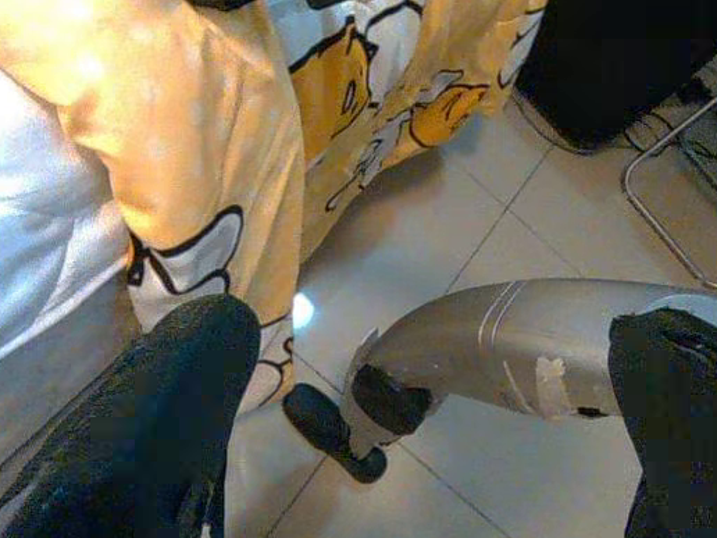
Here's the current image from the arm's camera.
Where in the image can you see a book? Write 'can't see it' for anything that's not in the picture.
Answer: can't see it
Where in the image do you see a tiled floor, and how far from the camera (in centimetres)? Write 'can't see it' for anything that's not in the picture.
Answer: (489, 230), 106.9 cm
